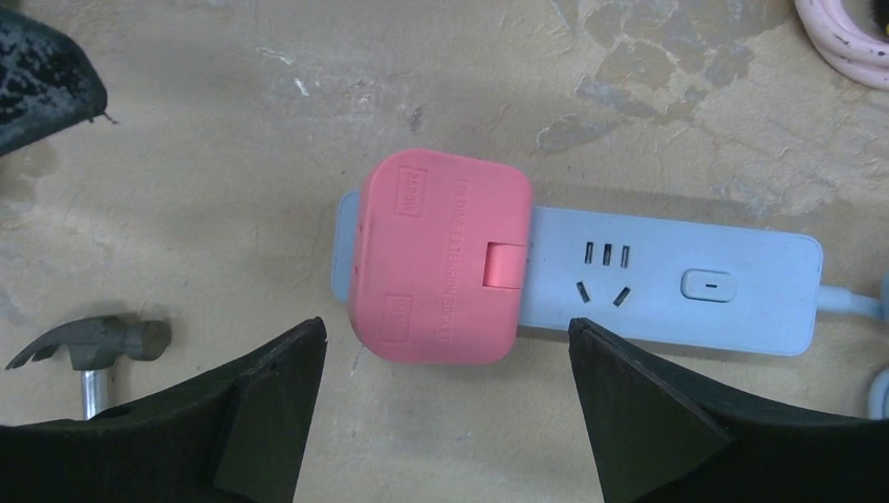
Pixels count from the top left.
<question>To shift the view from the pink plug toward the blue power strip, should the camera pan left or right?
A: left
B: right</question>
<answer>B</answer>
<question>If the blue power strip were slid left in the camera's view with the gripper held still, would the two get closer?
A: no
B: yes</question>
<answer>B</answer>
